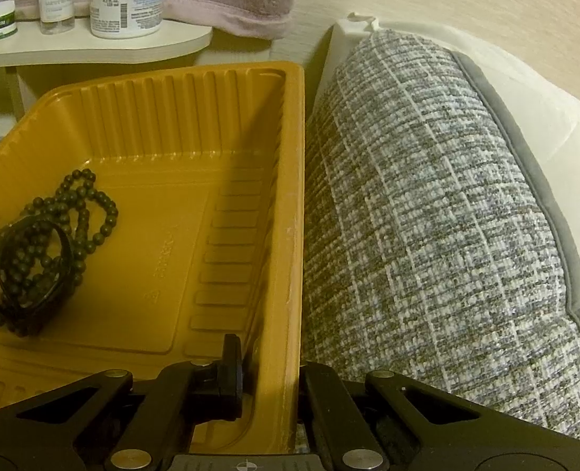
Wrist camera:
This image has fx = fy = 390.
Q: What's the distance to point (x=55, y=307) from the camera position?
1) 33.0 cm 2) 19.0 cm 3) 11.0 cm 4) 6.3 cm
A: 2
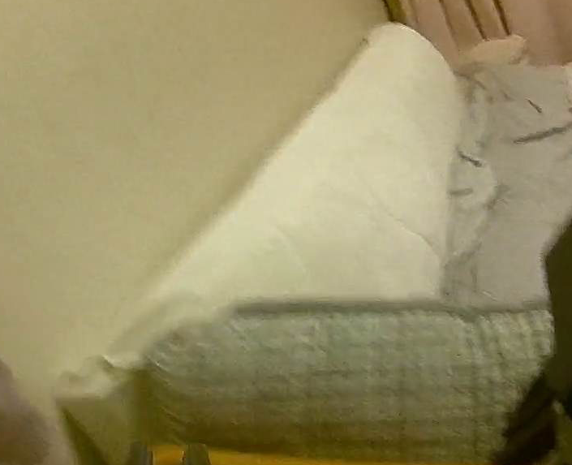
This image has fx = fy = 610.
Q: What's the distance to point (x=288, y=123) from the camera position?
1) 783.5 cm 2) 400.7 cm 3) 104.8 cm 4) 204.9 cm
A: 3
